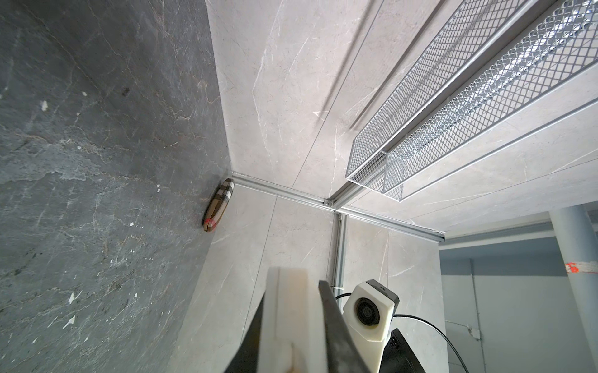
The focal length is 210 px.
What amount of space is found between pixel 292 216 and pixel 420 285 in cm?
58.7

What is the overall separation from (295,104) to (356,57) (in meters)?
0.155

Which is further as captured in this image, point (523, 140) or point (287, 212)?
point (287, 212)

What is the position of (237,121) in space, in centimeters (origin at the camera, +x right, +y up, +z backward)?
(-15.7, 13.5, -53.9)

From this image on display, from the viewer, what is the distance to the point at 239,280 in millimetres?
728

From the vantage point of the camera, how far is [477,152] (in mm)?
456

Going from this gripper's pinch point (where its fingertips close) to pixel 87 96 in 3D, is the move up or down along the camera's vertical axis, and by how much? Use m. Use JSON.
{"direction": "up", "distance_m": 0.106}

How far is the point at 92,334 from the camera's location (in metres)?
0.227

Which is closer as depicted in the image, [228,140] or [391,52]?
[391,52]

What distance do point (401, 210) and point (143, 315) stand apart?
81.3 cm

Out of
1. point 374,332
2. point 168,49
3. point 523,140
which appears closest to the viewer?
point 374,332

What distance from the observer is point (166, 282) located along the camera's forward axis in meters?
0.397

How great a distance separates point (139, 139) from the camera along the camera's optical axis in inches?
8.60

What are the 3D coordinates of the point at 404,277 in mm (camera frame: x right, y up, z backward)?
(433, -384, -856)

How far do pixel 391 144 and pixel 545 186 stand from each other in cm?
39.7

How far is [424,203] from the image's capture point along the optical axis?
2.359ft

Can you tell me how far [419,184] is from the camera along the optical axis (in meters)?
0.615

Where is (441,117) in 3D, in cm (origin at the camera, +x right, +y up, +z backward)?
(25.1, 9.9, -36.8)

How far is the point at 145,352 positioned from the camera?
0.385 meters

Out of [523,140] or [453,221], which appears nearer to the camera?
[523,140]

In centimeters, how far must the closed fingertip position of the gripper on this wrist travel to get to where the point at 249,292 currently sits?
72.7

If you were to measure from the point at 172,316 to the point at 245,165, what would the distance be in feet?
1.465

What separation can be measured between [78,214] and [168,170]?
12.9cm

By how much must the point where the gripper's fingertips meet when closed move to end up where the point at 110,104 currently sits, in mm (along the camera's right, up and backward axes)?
(-155, 107, -78)

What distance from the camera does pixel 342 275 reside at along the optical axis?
786 millimetres

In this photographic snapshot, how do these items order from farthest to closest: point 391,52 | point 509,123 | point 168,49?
1. point 509,123
2. point 391,52
3. point 168,49

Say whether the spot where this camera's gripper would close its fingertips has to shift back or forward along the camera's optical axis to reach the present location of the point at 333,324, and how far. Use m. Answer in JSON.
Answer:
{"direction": "back", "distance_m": 0.022}
